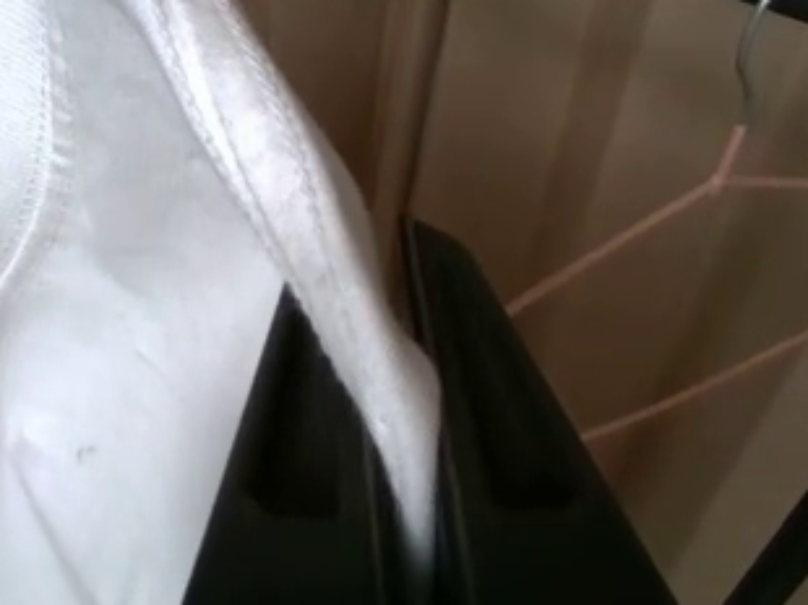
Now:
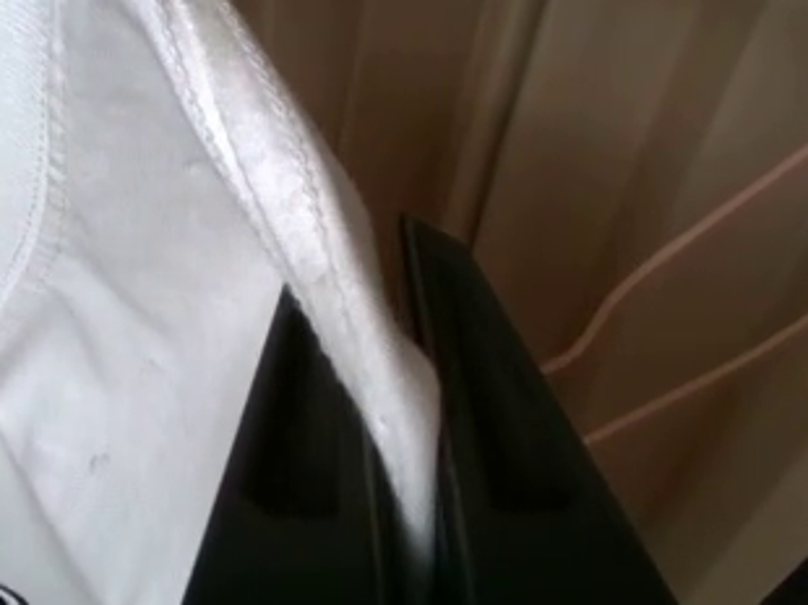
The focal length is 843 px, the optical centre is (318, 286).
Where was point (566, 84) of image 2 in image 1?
[463, 146]
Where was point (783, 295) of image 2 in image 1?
[686, 329]
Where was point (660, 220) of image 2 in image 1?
[565, 266]
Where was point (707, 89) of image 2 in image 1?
[593, 143]
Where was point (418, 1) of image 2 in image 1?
[315, 76]
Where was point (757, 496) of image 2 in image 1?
[688, 521]
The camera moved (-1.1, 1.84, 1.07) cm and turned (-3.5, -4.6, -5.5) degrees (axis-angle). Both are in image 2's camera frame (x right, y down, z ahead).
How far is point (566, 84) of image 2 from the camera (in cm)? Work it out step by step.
Match in image 1: (463, 146)
Lens distortion: small
With the camera's turn undone = (463, 146) rotated by (3.5, 4.6, 5.5) degrees = (552, 108)
Shift in y = 108 − 84 = 24 px
Pixels from centre = 108 − 286 = -178 px
Depth = (focal length × move down − pixels from centre × move ahead) ÷ shift = (843 × 1.84 − (-178) × 1.07) ÷ 24 = (1551.12 − (-190.46)) ÷ 24 = 1741.58 ÷ 24 = 72.6 cm
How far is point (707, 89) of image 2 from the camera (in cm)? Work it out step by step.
Match in image 1: (593, 143)
Lens distortion: small
With the camera's turn undone = (593, 143) rotated by (3.5, 4.6, 5.5) degrees = (689, 116)
Shift in y = 116 − 89 = 27 px
Pixels from centre = 116 − 286 = -170 px
Depth = (focal length × move down − pixels from centre × move ahead) ÷ shift = (843 × 1.84 − (-170) × 1.07) ÷ 27 = (1551.12 − (-181.9)) ÷ 27 = 1733.02 ÷ 27 = 64.2 cm
